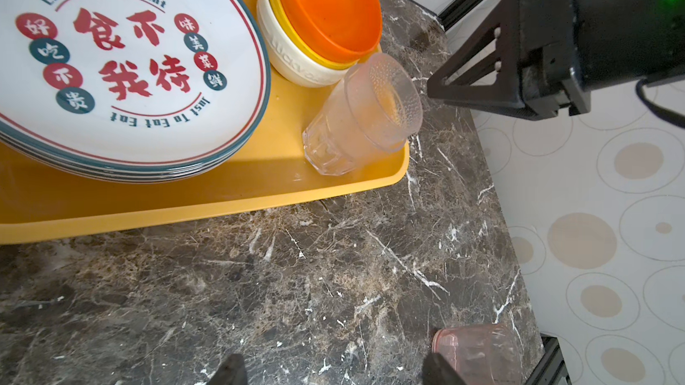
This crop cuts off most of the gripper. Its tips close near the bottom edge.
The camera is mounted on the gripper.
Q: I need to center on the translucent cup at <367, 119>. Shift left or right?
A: right
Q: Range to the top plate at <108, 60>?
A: 19.7 centimeters
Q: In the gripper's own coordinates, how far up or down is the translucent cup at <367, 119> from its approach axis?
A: 4.6 centimeters up
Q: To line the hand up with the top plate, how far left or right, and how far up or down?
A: 15.5 centimeters to the left, then 8.8 centimeters up
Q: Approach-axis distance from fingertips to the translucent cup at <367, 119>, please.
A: 18.3 centimeters
